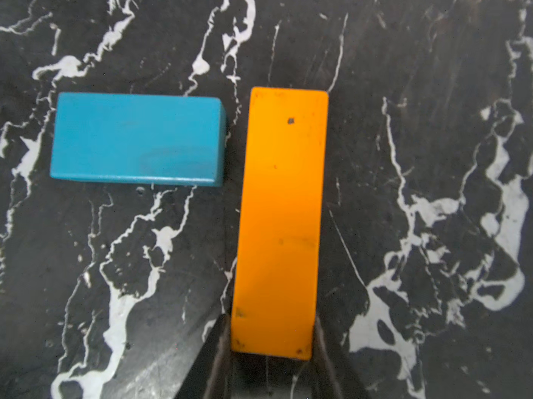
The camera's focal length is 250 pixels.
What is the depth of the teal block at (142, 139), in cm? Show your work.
True size ≈ 6.0 cm
Edges: (54, 136), (225, 142)
Size in pixels = sqrt((225 - 54)^2 + (142 - 136)^2) = 171 px
Distance = focal length * true size / size in pixels = 250 * 6.0 / 171 = 8.8 cm
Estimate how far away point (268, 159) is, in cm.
8.4
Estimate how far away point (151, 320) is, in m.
0.10
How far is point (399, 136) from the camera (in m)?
0.11
